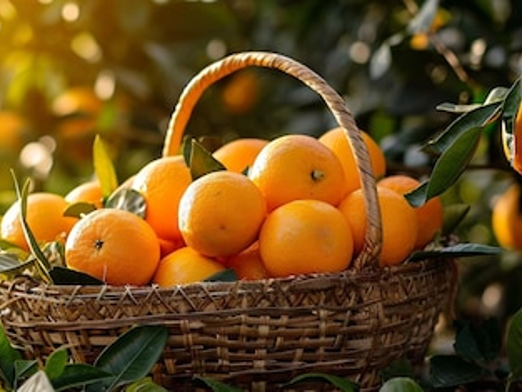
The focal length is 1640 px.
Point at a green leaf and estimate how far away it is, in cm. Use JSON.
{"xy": [29, 232], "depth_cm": 124.8}
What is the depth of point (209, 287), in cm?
121.6
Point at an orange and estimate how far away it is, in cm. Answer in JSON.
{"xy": [297, 172], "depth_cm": 127.1}
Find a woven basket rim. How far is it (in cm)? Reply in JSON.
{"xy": [244, 284], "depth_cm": 121.8}
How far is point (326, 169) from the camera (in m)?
1.28
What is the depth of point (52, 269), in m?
1.25
